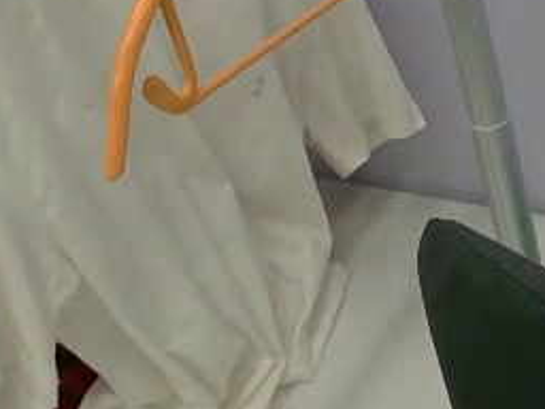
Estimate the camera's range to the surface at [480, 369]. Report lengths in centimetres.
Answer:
12.7
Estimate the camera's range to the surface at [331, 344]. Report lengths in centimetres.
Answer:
75.1
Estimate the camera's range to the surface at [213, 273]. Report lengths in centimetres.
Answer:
66.4
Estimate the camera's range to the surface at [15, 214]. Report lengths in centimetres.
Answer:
49.2
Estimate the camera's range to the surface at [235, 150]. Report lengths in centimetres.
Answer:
69.9
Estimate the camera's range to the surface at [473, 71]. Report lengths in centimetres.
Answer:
48.9
